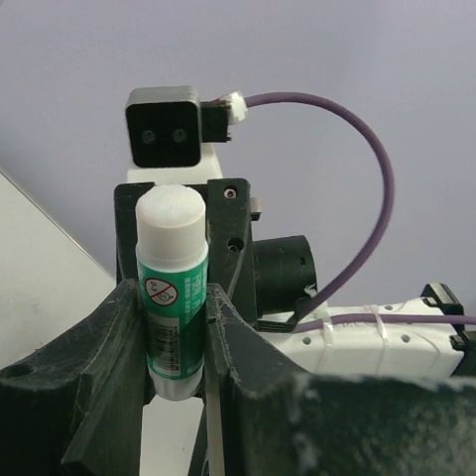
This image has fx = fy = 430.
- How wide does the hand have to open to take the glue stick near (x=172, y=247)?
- About 1.8 cm.
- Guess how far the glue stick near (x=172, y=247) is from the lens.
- About 10.6 cm.
